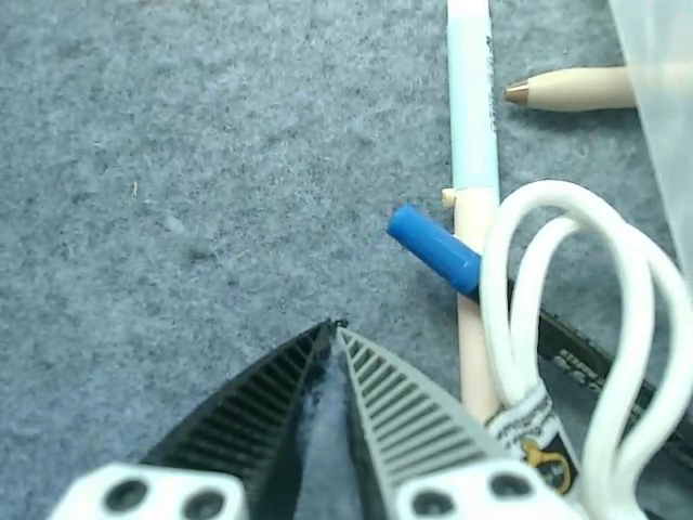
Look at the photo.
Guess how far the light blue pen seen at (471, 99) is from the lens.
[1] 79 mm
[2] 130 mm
2
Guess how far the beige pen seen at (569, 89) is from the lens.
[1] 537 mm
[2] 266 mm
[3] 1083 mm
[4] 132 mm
4
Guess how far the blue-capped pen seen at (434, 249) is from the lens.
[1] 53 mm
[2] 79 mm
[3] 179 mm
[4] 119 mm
4
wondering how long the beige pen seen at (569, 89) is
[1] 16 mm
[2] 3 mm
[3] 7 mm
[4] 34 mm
4
